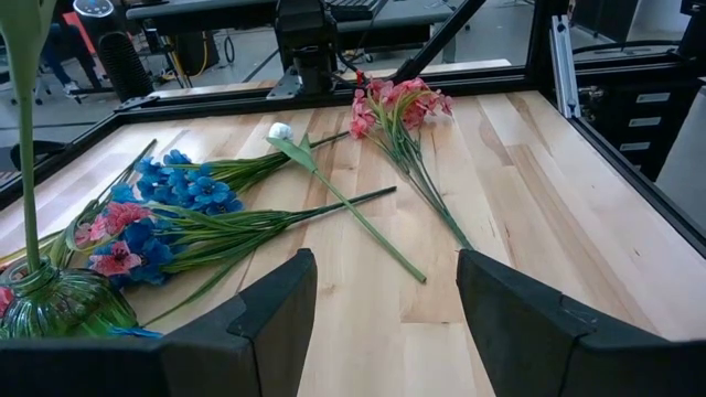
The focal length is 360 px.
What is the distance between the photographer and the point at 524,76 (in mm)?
563

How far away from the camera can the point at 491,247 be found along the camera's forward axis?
302mm

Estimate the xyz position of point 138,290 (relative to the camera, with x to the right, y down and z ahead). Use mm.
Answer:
(-187, 76, 305)

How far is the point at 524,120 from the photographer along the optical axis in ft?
1.58

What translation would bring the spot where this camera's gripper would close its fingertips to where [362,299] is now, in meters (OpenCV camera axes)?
(-0.005, 0.056, 0.164)

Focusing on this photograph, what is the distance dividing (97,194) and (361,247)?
358mm

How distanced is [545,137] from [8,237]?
0.63 meters

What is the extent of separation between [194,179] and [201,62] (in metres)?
4.01

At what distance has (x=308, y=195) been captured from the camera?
0.39m

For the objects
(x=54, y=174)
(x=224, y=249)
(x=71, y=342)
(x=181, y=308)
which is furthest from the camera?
(x=54, y=174)

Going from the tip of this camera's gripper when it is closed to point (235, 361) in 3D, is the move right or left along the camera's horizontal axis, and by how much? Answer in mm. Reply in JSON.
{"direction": "left", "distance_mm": 28}

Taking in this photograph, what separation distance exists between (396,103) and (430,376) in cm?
35.3

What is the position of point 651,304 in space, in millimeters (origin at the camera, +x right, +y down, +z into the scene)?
(202, 70, 241)

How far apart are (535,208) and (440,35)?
12.64 inches

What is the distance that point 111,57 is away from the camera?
1281 millimetres

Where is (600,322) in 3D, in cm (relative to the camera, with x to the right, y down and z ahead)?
(4.3, 2.1, 6.2)

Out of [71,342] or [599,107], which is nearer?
[71,342]

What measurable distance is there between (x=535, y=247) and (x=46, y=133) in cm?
387.3

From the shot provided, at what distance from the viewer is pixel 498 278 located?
83mm

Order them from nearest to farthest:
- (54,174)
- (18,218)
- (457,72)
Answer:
1. (18,218)
2. (54,174)
3. (457,72)

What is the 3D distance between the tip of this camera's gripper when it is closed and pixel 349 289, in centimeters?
18.0

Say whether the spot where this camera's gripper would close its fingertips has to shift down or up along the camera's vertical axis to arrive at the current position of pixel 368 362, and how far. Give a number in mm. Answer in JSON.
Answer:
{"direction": "down", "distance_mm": 85}

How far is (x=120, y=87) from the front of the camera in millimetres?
1349

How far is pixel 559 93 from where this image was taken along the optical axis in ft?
1.60

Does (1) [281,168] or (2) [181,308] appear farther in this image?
(1) [281,168]

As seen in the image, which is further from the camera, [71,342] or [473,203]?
[473,203]

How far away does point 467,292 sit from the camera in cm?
9.9
